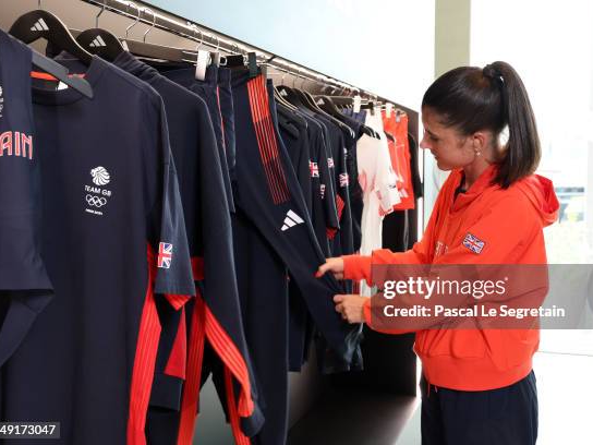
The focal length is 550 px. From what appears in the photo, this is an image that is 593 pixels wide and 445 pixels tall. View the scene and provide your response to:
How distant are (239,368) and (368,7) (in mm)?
2028

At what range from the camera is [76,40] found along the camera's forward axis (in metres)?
1.24

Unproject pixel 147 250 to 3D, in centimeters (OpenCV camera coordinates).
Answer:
(-28, 5, 103)

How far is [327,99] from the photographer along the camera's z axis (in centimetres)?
237

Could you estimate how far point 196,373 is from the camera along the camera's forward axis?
1294mm

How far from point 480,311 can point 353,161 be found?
926mm

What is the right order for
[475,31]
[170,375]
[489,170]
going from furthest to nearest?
[475,31]
[489,170]
[170,375]

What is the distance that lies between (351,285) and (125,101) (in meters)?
1.21

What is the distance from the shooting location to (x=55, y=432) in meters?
0.99

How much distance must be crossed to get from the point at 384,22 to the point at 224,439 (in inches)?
86.8

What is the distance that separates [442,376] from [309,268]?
492 mm

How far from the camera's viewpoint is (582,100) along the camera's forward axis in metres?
4.99

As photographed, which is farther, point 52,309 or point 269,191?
point 269,191

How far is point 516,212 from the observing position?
4.73 feet

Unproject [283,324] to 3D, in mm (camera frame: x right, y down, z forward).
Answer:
(-34, 282, 1536)

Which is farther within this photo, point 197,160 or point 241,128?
point 241,128

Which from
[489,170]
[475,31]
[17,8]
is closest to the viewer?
[17,8]

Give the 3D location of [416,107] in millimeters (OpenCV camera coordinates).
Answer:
(801, -764, 3664)

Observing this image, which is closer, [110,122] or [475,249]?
[110,122]

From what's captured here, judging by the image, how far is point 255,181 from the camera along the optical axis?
56.5 inches

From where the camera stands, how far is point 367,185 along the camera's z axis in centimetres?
251

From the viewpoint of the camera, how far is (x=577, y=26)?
194 inches

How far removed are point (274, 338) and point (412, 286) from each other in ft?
1.46
